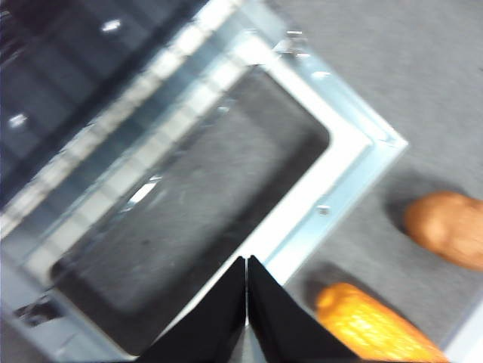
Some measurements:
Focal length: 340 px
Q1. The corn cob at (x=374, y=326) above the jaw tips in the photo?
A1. no

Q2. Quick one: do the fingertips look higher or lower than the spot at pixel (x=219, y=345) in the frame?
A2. higher

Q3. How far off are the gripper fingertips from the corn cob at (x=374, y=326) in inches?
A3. 7.4 inches

